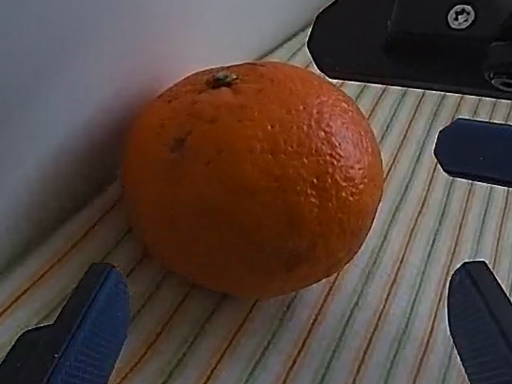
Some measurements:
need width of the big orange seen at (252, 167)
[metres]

Something like 0.065 m.

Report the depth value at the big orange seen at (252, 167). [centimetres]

Roughly 13.1 cm.

